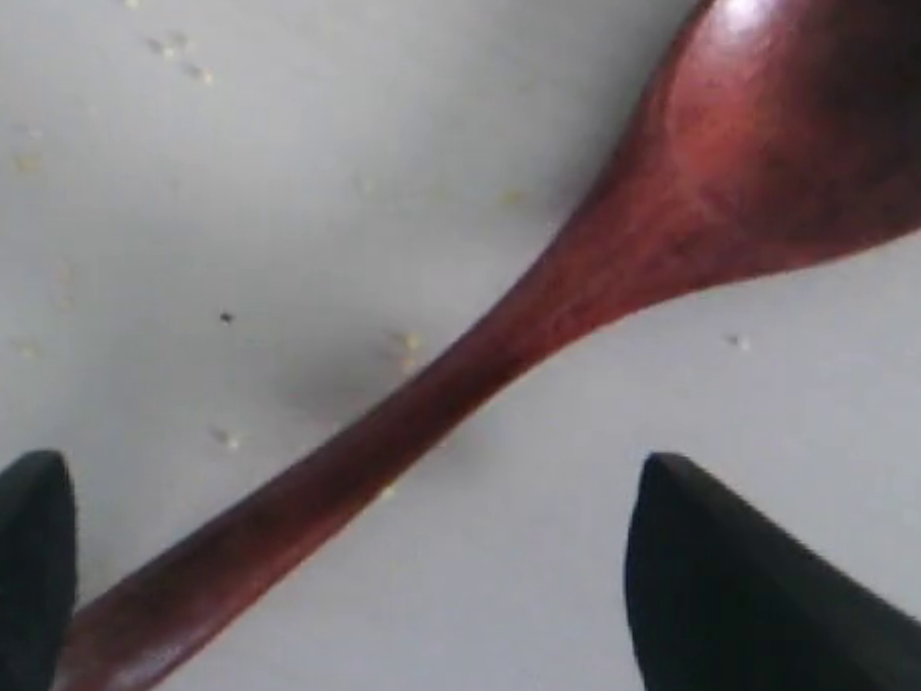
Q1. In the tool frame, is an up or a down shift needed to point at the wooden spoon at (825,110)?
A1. up

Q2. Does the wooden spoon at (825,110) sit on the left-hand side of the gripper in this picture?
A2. No

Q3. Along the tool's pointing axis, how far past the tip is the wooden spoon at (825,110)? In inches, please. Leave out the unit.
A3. 0.7

